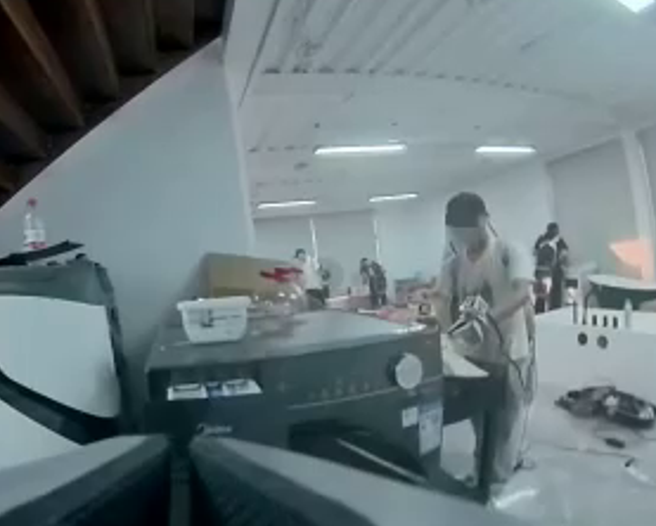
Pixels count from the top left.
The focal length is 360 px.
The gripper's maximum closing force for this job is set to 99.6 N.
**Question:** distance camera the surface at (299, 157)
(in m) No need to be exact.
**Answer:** 4.6 m

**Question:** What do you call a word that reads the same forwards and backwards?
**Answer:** A palindrome

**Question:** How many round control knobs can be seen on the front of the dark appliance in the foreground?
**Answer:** Just one

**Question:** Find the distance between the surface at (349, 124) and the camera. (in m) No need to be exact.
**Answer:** 4.1 m

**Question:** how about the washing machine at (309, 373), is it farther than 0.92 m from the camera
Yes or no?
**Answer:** No

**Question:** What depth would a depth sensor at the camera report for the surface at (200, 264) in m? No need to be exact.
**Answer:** 1.9 m

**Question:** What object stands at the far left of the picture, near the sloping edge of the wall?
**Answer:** It is a clear plastic bottle with a red label.

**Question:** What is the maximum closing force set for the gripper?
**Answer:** The maximum closing force is set to 99.6 N.

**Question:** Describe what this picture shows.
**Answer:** A dark front-loading washing machine with containers on top stands in a bright white room, where a person in a dark cap and light clothes handles something beside it and other people are in the background.

